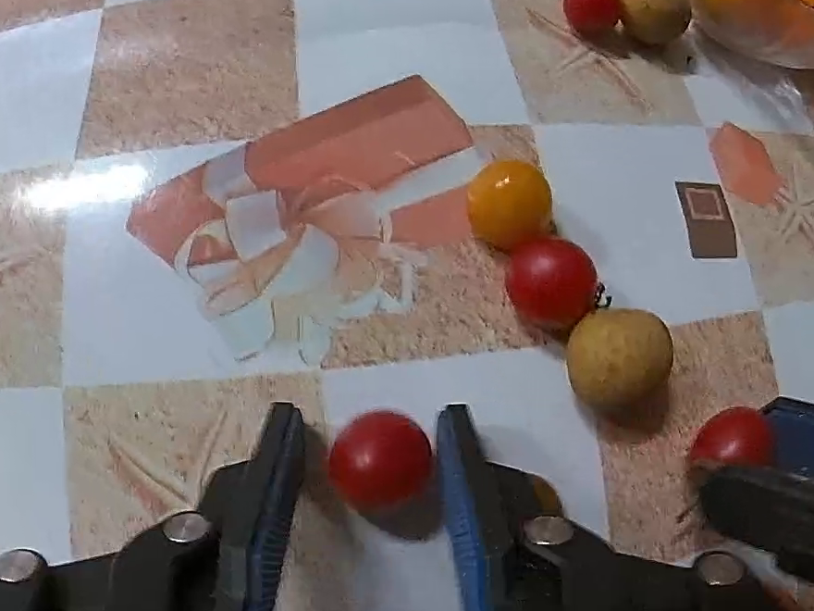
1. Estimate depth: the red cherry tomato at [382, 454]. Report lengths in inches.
4.4 in
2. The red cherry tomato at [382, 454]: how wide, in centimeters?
2.2 cm
